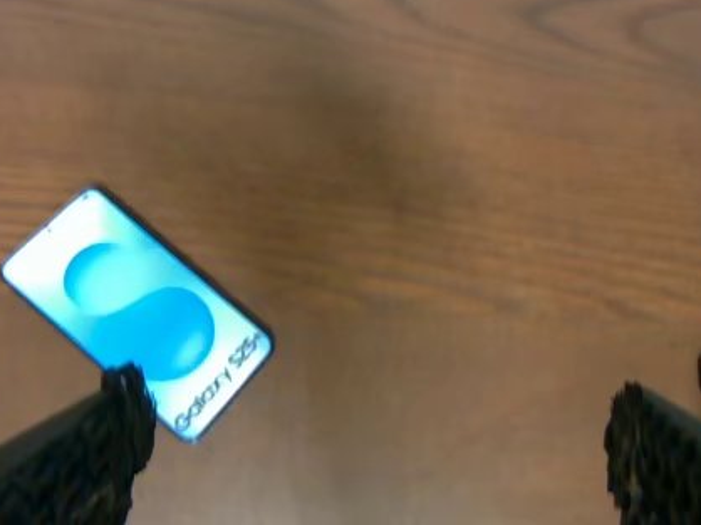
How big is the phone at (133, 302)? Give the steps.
Physical span ≈ 15.5 cm
Edge pixels: (46, 225), (235, 393)
Apparent span = √((235 − 46)² + (393 − 225)²) = 253 px
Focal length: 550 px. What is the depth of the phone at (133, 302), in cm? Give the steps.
Depth = focal length × physical span / apparent span = 550 × 15.5 / 253 = 33.7 cm
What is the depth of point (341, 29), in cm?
41.8
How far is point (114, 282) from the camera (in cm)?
32.6
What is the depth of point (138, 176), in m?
0.358
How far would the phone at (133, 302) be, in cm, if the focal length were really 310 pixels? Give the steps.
Depth = focal length × physical span / apparent span = 310 × 15.5 / 253 = 19.0 cm
